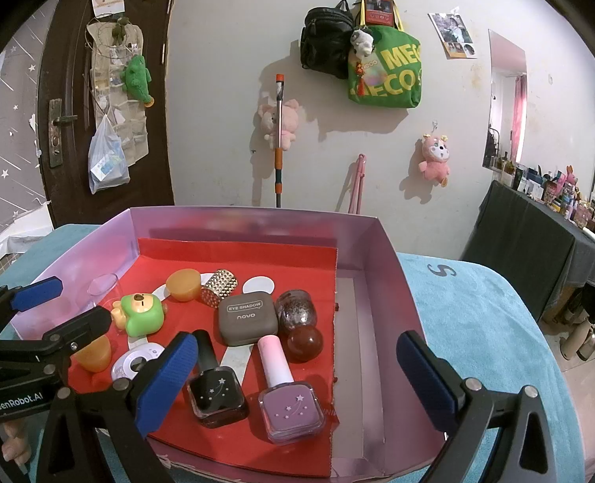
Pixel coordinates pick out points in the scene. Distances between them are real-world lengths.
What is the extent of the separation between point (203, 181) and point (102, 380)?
1.288 metres

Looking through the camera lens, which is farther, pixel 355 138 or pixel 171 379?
pixel 355 138

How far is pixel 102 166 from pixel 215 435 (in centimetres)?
97.4

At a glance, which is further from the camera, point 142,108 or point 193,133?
point 193,133

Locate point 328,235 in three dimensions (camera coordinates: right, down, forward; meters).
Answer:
(0.032, -0.007, 0.253)

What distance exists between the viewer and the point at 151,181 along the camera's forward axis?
3.605 feet

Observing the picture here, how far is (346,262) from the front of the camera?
265 millimetres

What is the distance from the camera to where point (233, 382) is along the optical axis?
0.126 m

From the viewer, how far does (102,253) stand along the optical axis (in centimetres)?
21.9

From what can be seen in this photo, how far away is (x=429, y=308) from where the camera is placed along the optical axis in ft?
0.707

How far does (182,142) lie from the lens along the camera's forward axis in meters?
1.164

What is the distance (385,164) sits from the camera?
109.0 cm

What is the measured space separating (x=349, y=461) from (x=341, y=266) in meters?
0.200

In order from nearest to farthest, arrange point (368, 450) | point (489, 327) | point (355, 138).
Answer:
point (368, 450) → point (489, 327) → point (355, 138)

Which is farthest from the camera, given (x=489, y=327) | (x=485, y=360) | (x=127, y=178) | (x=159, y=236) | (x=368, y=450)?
(x=127, y=178)

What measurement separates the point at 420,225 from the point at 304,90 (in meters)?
0.915

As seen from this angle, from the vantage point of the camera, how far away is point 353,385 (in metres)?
0.146

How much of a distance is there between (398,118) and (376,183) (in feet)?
1.170

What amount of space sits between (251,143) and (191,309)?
1.094 meters

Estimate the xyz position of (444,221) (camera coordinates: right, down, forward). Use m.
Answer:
(0.820, -0.126, 1.169)

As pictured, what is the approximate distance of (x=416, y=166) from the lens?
1067 millimetres

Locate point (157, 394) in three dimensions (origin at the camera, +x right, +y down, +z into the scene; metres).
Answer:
(-0.050, 0.052, 0.062)
